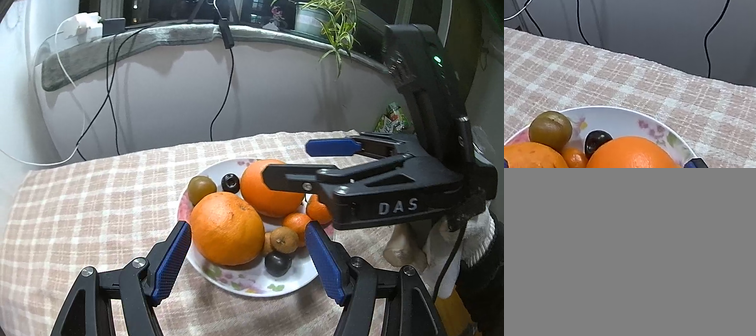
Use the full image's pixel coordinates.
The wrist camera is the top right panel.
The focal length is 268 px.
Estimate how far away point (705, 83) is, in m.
0.265
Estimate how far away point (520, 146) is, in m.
0.175
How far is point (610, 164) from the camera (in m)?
0.154
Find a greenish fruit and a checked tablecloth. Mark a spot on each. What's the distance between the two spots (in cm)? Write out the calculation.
Greenish fruit: pixel (551, 128), depth: about 19.8 cm
Checked tablecloth: pixel (744, 128), depth: about 21.7 cm
Offset across the image: about 17.1 cm
Depth offset = 21.7 - 19.8 = 1.9 cm
Distance = sqrt(offset across the image^2 + depth offset^2) = sqrt(17.1^2 + 1.9^2) = 17.2 cm
